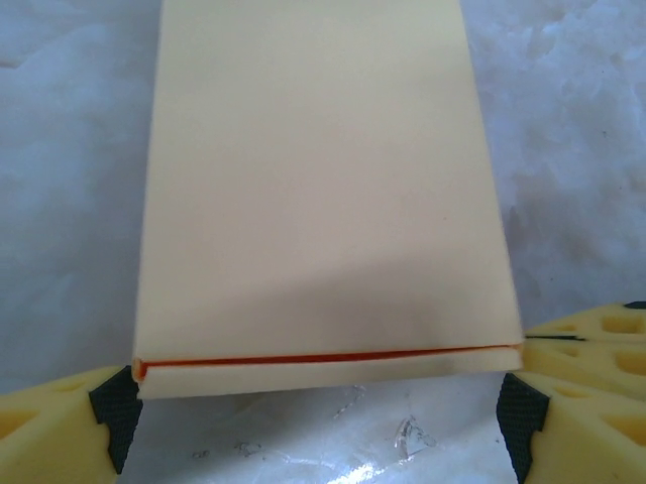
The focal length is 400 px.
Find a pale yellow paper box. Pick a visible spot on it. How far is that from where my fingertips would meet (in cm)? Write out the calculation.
Where the fingertips would meet: at (319, 390), depth ≈ 9.4 cm
Pale yellow paper box: at (324, 247), depth ≈ 10.3 cm
Ahead = object depth - fingertip depth = 10.3 - 9.4 = 0.9 cm
Right of the fingertips ≈ 0.1 cm
Down from the fingertips ≈ -3.4 cm
Straight-line distance = sqrt(ahead^2 + right^2 + down^2) = sqrt(0.9^2 + 0.1^2 + (-3.4)^2) = 3.5 cm
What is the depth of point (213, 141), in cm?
10.2
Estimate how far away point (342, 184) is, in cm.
10.9
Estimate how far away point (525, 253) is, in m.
0.190
